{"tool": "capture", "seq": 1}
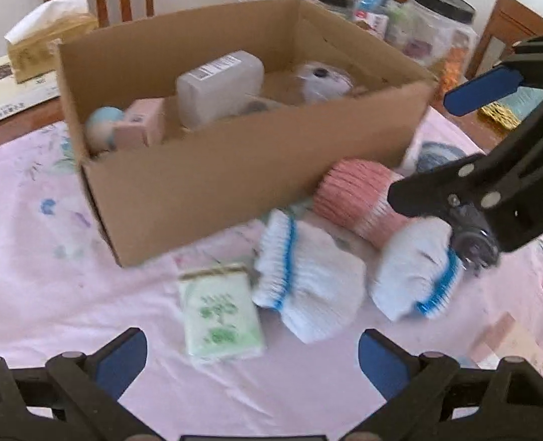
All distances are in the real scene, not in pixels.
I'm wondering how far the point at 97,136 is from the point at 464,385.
331 millimeters
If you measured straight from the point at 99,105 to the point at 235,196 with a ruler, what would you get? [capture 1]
220 millimeters
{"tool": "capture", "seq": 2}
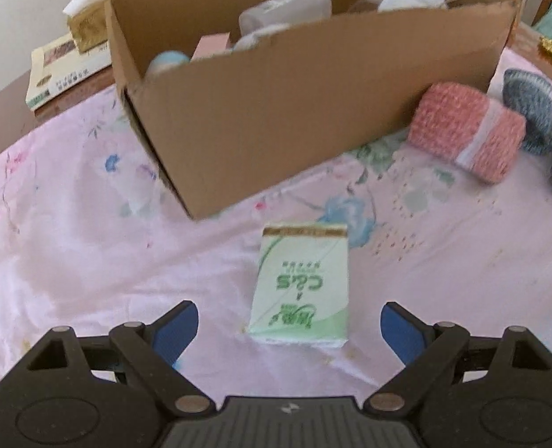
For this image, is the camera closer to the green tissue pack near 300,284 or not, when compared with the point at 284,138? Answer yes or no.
yes
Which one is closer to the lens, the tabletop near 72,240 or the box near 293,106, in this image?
the box
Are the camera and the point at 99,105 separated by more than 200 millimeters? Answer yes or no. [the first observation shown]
yes
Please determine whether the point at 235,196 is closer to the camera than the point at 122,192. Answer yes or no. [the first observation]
no
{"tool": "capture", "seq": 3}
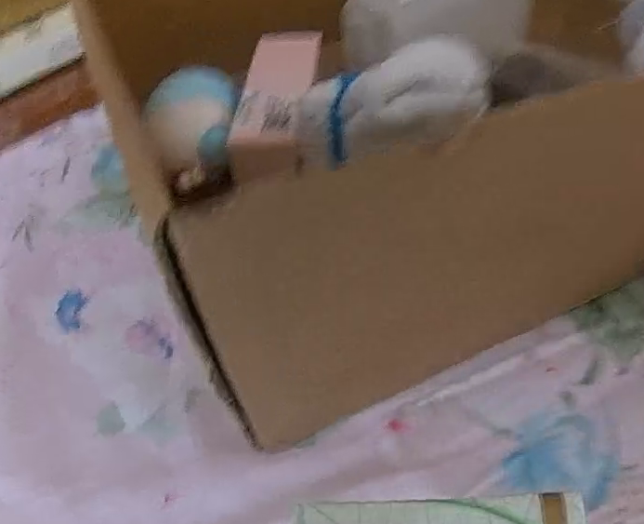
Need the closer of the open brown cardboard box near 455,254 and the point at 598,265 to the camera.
the open brown cardboard box near 455,254
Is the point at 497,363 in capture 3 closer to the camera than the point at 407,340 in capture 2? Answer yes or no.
no
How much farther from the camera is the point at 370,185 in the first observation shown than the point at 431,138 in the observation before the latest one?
84 millimeters
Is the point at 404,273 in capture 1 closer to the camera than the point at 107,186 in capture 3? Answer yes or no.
yes
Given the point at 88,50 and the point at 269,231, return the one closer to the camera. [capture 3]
the point at 269,231
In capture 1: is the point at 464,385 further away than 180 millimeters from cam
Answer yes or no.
no
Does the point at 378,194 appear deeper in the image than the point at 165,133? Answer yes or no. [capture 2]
yes
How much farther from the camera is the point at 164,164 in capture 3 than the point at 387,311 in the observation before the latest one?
151 millimeters
